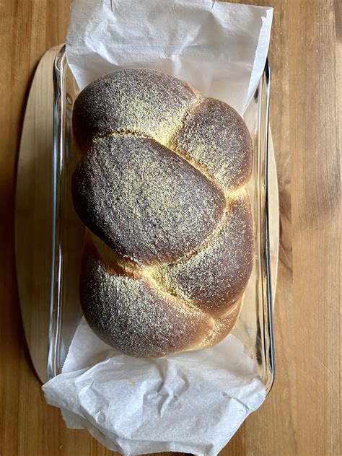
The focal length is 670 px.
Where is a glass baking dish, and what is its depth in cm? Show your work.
Pixel: (73, 231)
Opposite edges: (53, 185), (270, 286)
Span in the image = √((270 − 53)² + (286 − 185)²) = 239 px
Actual span ≈ 15.5 cm
Distance from the camera = focal length × actual span / span in the image = 670 × 15.5 / 239 = 43.5 cm
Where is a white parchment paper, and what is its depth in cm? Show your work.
Pixel: (157, 395)
Opposite edges: (45, 391), (263, 400)
Span in the image = √((263 − 45)² + (400 − 391)²) = 218 px
Actual span ≈ 13.4 cm
Distance from the camera = focal length × actual span / span in the image = 670 × 13.4 / 218 = 41.2 cm
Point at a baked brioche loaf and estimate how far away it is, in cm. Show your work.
Pixel: (161, 213)
Opposite edges: (150, 71), (172, 352)
Span in the image = √((172 − 150)² + (352 − 71)²) = 282 px
Actual span ≈ 16.3 cm
Distance from the camera = focal length × actual span / span in the image = 670 × 16.3 / 282 = 38.7 cm
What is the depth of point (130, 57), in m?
0.43
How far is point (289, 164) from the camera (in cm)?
48.5
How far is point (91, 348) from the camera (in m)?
0.44
